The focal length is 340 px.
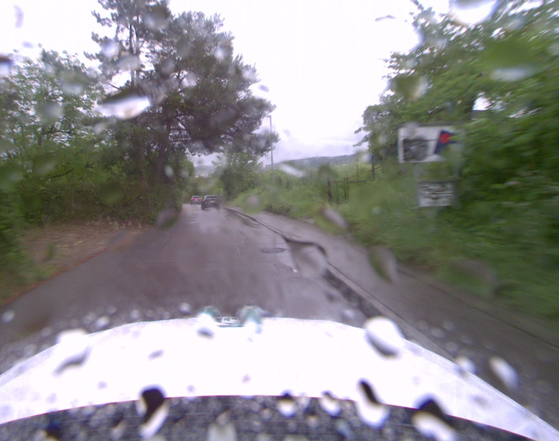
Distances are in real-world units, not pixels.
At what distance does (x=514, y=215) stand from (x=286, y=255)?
4.27 m

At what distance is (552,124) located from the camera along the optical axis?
15.3ft

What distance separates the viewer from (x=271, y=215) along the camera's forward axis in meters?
19.9

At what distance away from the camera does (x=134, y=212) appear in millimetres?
14372

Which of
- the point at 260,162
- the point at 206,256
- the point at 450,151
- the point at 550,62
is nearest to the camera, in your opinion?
the point at 550,62

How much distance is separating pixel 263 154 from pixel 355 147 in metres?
4.62

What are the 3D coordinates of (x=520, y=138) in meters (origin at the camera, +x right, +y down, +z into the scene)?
(3.58, -1.26, 5.78)

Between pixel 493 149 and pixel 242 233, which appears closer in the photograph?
pixel 493 149

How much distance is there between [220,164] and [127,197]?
1223 inches

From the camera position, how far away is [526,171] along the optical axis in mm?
5699

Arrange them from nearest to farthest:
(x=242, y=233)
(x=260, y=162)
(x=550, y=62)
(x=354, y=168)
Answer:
1. (x=550, y=62)
2. (x=242, y=233)
3. (x=354, y=168)
4. (x=260, y=162)

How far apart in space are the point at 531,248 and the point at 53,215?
15.1 meters

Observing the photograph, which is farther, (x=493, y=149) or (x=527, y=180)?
(x=493, y=149)

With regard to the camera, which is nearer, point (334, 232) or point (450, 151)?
point (450, 151)

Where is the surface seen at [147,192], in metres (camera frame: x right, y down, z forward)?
(-6.06, -1.24, 14.73)

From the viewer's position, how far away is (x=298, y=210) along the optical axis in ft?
57.8

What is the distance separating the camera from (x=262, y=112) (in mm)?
18243

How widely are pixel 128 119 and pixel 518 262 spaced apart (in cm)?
1442

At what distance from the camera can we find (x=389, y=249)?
7184 millimetres

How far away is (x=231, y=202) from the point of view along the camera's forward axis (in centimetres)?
4004

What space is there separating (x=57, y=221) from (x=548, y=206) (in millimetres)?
15479

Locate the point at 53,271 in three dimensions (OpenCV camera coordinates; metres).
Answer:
(-4.26, 0.96, 5.95)

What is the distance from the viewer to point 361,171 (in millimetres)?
18234
